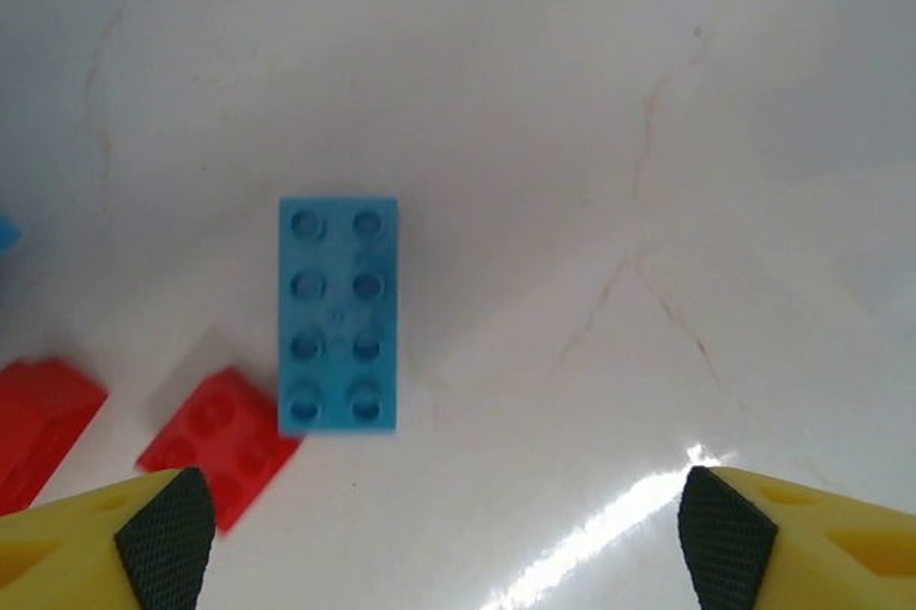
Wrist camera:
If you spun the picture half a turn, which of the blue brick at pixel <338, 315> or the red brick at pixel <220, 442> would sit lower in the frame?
The blue brick.

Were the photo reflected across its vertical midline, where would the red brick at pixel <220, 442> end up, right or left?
Right.

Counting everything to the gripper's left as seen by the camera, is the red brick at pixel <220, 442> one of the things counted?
Yes.

